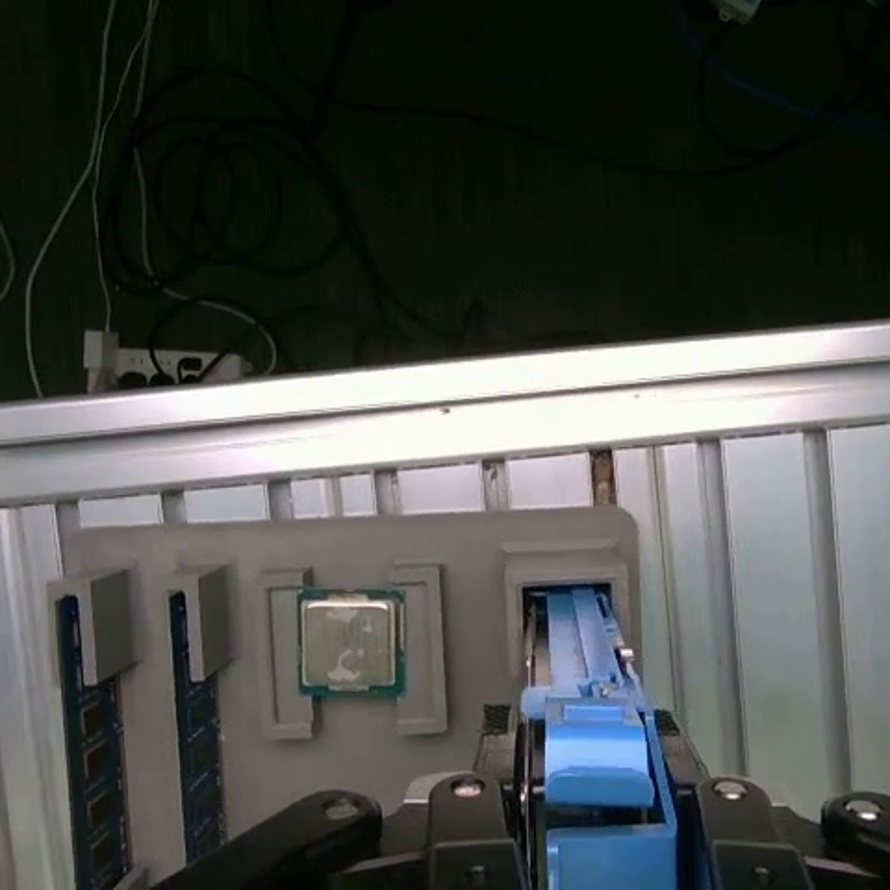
- In this picture, how far from the camera is the ribbed aluminium table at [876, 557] (inches)?
= 10.8
- distance camera the disk
Give it in inches.
= 5.0
- Estimate depth: the grey holder tray. Give it in inches.
= 10.4
- Before I pick it up, is the processor chip wider than 3 inches?
= Nope
- From the camera, how far is the processor chip (inches)?
= 9.9
